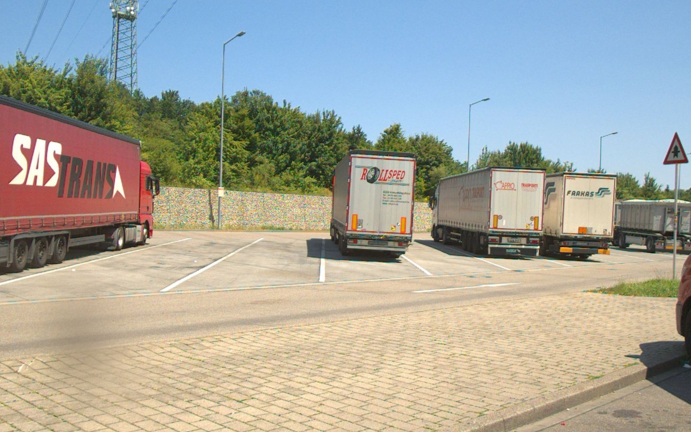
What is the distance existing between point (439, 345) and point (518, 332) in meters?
1.69

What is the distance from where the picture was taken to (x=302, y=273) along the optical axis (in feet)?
68.9

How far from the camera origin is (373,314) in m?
11.6

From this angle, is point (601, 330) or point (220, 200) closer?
point (601, 330)

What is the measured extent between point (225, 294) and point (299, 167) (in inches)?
1703

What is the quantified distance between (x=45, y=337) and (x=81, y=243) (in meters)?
14.0

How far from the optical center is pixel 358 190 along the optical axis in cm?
2664

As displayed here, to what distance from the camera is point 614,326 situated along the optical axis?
33.6ft

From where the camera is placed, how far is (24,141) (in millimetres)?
17275

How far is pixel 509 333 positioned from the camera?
9.38 metres

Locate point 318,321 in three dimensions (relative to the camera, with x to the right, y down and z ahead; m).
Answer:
(-0.37, 1.38, 9.62)

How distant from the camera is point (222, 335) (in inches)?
328

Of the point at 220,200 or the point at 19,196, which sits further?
the point at 220,200

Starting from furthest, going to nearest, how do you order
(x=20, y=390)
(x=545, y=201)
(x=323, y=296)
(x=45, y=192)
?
(x=545, y=201) → (x=45, y=192) → (x=323, y=296) → (x=20, y=390)

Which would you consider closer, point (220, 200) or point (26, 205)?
point (26, 205)

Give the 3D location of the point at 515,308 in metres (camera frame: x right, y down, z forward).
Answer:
(2.88, 1.50, 11.96)

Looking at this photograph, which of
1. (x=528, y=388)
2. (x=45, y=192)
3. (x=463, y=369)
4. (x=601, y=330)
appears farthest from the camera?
(x=45, y=192)

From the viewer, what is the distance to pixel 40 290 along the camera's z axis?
14.5 metres

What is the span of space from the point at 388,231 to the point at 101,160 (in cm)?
1055

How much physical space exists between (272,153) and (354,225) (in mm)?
30850

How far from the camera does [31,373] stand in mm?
6234

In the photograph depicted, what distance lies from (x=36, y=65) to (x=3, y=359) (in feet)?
138

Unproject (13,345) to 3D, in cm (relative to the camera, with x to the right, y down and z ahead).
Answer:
(-389, 145, 817)
